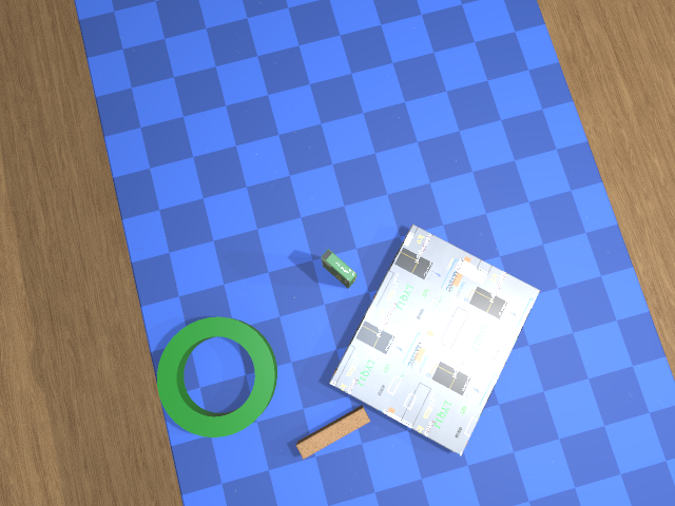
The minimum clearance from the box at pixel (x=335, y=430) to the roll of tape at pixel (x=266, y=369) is 0.044 m.
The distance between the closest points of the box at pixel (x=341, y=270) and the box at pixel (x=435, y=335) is 0.025 m.
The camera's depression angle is 81 degrees.
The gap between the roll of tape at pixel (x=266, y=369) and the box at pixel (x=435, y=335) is 0.053 m.
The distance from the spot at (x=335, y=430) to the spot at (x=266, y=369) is 0.089 m.
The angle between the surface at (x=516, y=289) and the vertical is 90 degrees.
